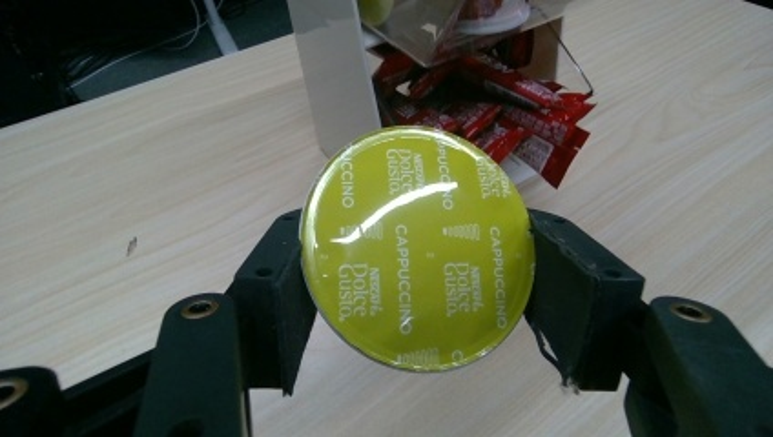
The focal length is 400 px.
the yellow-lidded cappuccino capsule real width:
0.050 m
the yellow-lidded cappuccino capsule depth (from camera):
0.083 m
